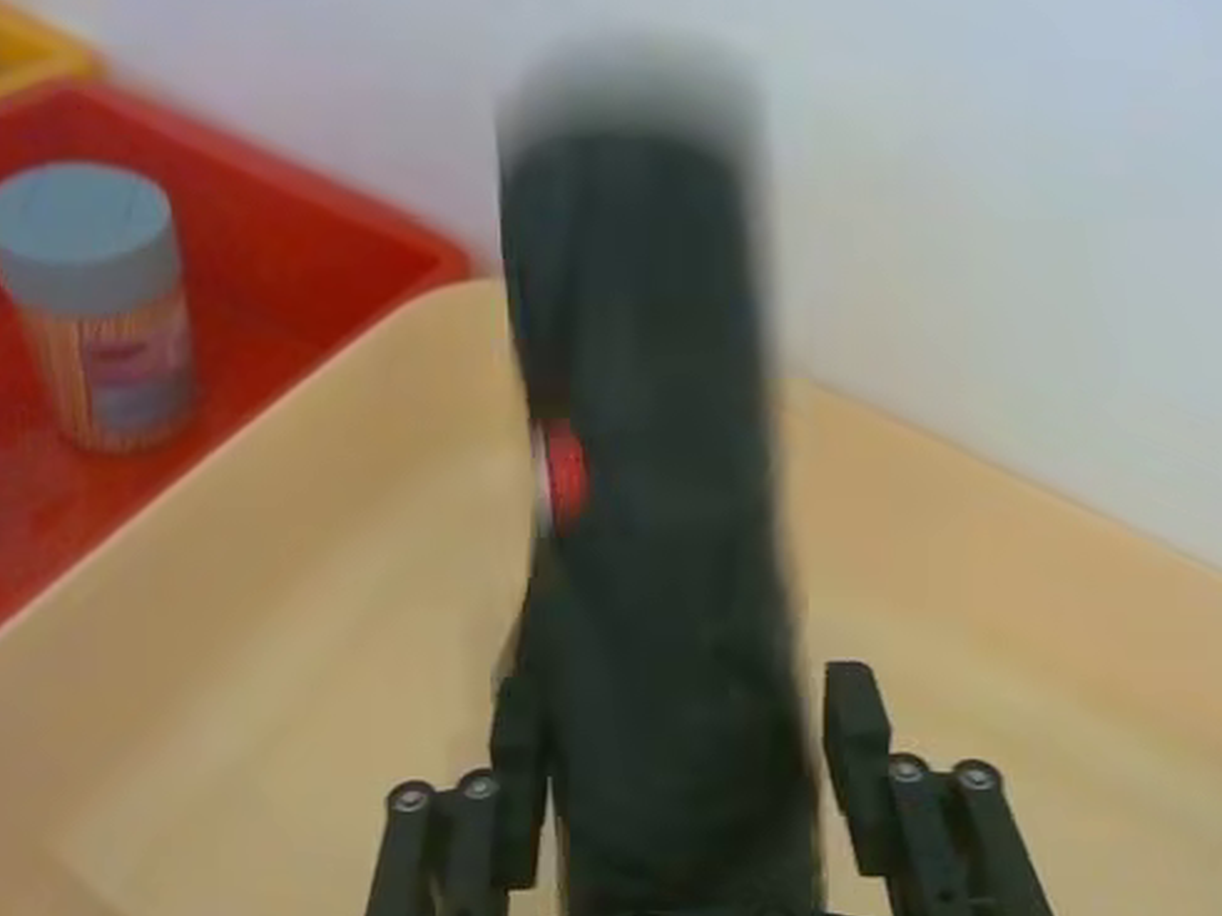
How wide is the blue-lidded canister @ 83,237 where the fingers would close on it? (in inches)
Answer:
1.7
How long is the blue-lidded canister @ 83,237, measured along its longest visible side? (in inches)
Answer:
3.5
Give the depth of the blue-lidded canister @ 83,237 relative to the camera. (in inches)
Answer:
10.8
